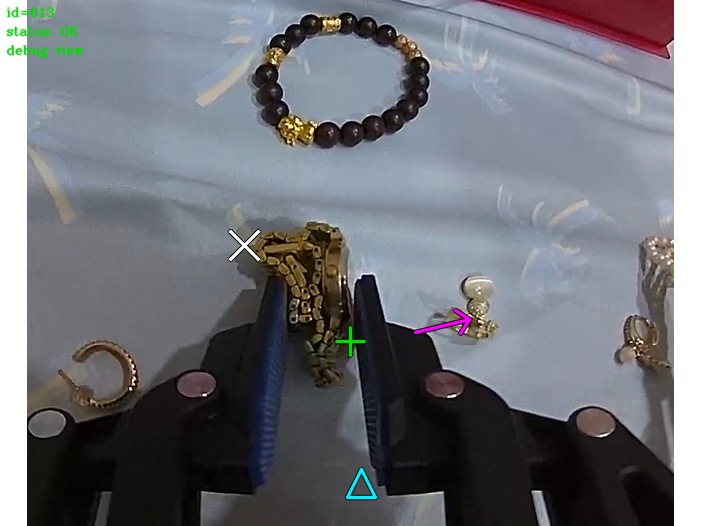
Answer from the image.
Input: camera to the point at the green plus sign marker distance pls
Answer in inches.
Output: roughly 5.1 inches
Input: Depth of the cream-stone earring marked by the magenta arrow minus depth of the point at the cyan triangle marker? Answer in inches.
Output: roughly 1.0 inches
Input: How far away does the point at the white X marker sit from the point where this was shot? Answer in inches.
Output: roughly 5.4 inches
